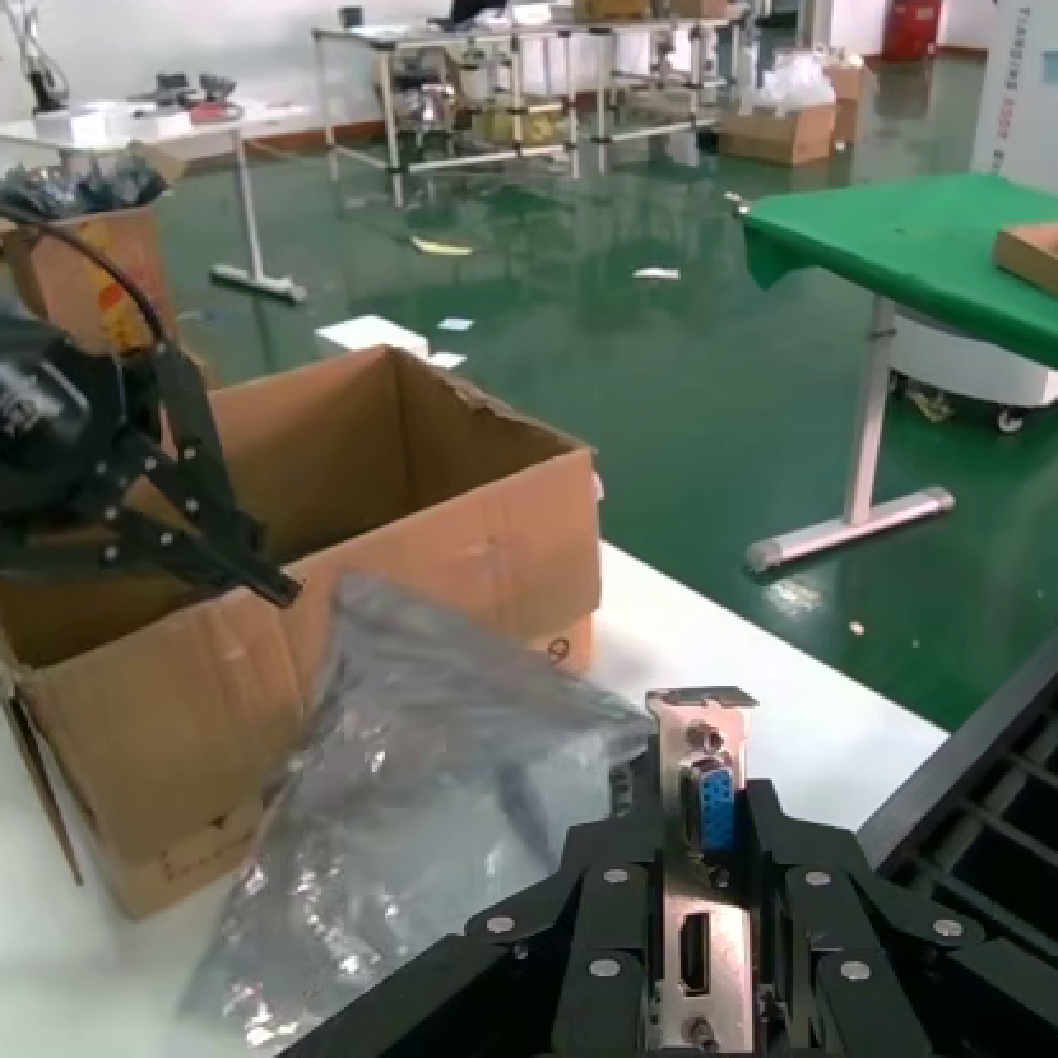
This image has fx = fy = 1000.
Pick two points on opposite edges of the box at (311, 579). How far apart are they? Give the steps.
Actual size ≈ 32.4 cm
Endpoints: (21, 744), (567, 436)
Size in the image = √((567 - 21)² + (744 - 436)²) = 627 px
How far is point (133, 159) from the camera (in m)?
1.926
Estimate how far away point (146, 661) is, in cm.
45.1
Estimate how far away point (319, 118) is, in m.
5.034
